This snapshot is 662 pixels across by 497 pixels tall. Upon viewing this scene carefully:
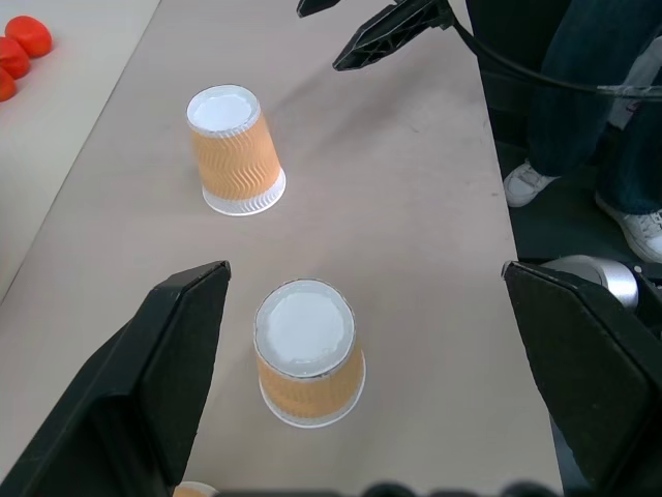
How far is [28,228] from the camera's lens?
335 millimetres

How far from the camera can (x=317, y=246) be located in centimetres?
32.1

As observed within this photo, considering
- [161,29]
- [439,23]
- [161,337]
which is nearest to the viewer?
[161,337]

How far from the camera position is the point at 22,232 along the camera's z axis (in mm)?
333

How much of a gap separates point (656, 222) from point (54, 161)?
125.2 centimetres

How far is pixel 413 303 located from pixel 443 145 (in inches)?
6.41

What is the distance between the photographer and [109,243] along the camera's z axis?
1.070 feet

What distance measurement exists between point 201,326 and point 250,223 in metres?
0.259

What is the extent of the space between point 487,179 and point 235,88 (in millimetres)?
220

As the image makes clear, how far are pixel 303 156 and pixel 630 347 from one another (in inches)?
13.08

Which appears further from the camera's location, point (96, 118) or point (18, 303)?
point (96, 118)

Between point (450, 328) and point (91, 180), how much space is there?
1.079 feet

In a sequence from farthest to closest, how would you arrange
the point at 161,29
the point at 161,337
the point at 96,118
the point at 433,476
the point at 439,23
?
the point at 161,29 > the point at 96,118 > the point at 439,23 > the point at 433,476 > the point at 161,337

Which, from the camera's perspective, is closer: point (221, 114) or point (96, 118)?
point (221, 114)

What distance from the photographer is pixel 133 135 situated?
39.1 centimetres

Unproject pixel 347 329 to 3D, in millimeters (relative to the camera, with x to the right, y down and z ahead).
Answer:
(8, 39, 202)

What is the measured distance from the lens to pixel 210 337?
0.282ft

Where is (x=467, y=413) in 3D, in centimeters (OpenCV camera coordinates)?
(8.5, 10.2, 25.2)

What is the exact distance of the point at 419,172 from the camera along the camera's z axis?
357 mm

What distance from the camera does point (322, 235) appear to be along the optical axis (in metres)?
0.326

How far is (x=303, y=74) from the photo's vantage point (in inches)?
16.93

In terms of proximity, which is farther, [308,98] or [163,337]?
[308,98]

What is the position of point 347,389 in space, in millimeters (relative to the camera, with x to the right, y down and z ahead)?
(9, 78, 227)
